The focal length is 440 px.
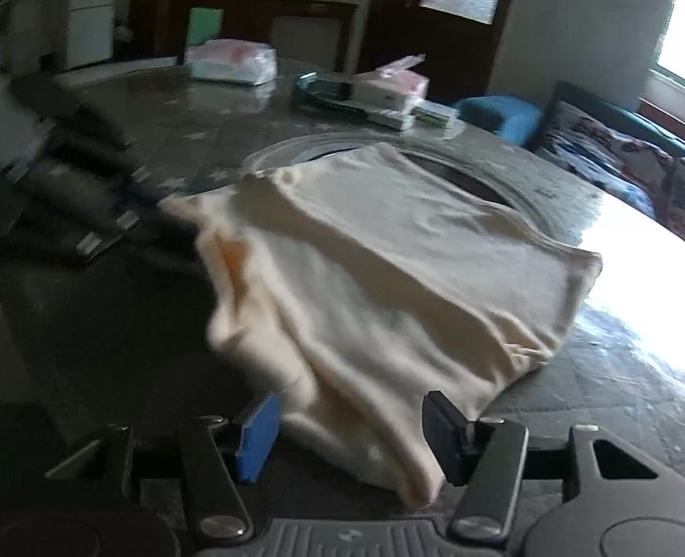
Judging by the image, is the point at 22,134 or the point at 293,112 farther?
the point at 293,112

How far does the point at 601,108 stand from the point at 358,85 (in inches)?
66.61

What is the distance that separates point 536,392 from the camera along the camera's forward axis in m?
0.233

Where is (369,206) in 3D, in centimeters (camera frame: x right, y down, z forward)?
(2.4, -6.3, 37.9)

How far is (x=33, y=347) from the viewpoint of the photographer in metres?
0.195

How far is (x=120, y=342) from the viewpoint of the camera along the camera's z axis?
0.212m

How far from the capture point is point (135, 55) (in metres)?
3.722

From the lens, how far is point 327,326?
231mm

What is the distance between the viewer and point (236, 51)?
0.625 meters

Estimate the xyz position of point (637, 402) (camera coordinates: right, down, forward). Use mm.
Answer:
(201, 83, 237)

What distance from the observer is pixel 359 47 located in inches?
97.31

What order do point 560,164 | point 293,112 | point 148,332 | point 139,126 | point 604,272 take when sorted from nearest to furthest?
point 148,332 < point 604,272 < point 139,126 < point 293,112 < point 560,164

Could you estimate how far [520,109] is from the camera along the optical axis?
5.291ft

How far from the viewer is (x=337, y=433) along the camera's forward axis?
17.8cm

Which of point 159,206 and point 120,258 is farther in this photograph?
point 120,258

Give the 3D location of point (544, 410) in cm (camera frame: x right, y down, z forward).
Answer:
(11.7, 7.5, 22.3)

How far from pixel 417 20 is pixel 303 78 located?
7.550 feet

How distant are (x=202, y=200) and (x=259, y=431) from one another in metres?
0.223

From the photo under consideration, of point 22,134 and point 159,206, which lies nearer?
point 22,134

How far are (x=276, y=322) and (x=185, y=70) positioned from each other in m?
0.672

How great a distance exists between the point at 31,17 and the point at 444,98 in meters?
3.877

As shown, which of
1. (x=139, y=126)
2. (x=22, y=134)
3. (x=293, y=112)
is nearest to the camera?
(x=22, y=134)

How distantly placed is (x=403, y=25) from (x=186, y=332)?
9.176 feet
